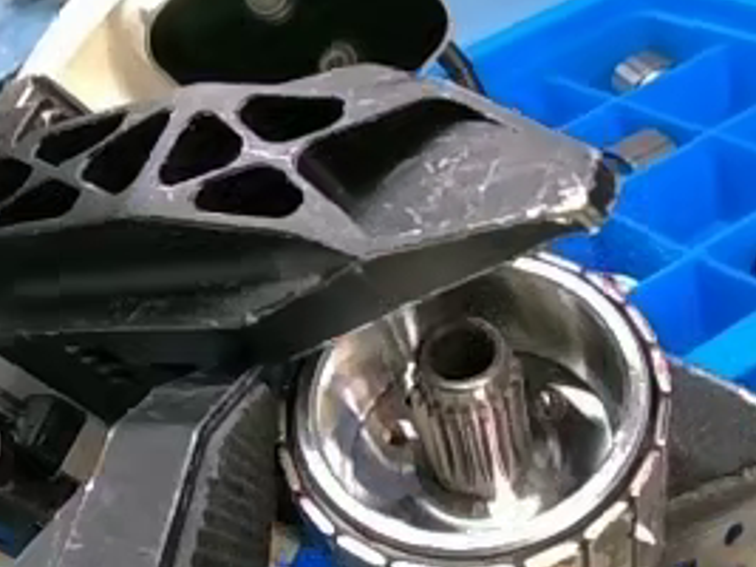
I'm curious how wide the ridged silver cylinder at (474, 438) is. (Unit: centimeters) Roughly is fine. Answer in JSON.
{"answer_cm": 1}
